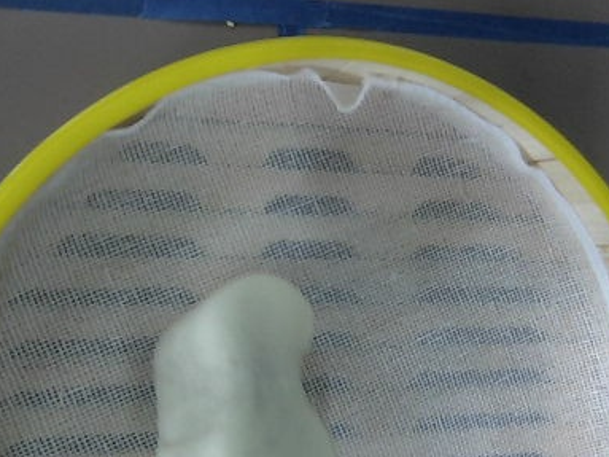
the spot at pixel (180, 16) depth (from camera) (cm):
24.8
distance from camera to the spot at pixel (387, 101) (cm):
22.9
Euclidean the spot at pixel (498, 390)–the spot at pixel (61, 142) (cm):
15.9
